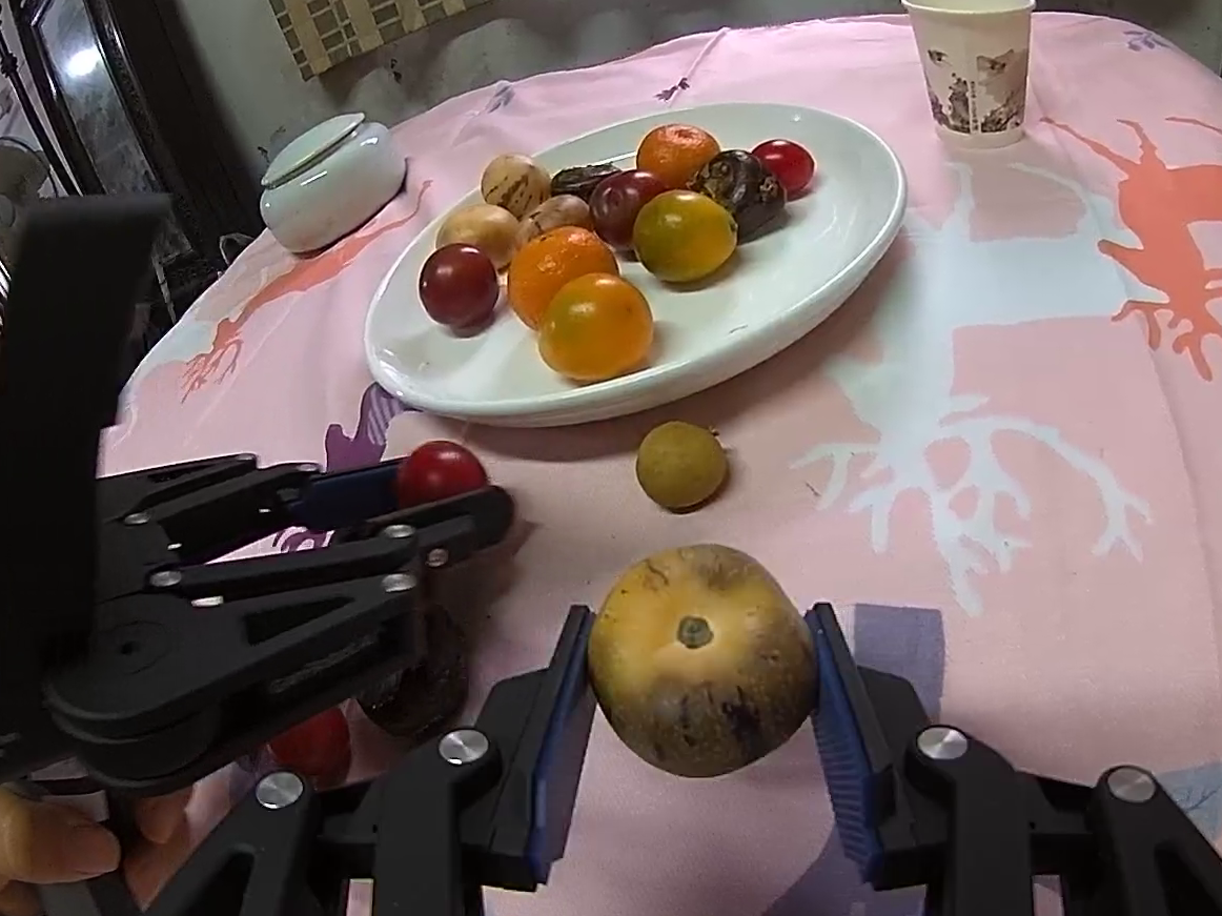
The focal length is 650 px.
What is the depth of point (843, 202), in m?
0.277
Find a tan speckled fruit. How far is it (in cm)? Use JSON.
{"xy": [705, 672], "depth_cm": 9.4}
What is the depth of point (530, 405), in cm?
19.5
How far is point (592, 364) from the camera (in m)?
0.222
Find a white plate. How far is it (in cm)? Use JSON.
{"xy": [787, 278], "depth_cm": 25.5}
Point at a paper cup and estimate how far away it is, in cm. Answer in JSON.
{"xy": [974, 32], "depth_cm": 24.5}
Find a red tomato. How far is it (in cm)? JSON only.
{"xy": [442, 468], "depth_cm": 19.1}
